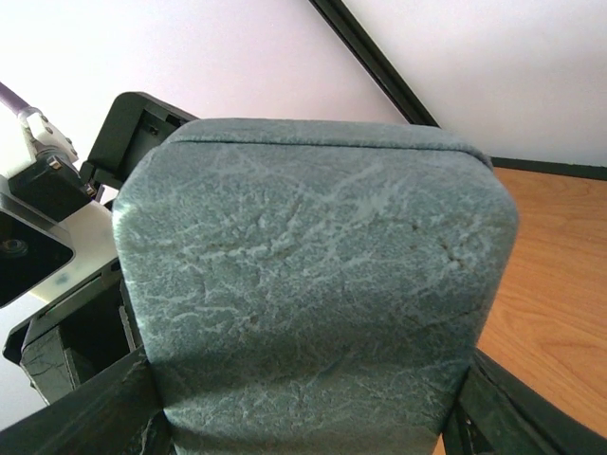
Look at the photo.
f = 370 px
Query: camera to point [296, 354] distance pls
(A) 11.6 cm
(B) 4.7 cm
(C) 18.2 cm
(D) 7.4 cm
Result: D
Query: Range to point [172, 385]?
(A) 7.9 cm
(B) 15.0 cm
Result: A
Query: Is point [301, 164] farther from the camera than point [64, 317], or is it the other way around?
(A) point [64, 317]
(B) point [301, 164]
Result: A
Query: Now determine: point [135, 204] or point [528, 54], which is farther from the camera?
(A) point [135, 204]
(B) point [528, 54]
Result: B
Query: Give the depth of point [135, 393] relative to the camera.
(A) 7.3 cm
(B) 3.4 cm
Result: A
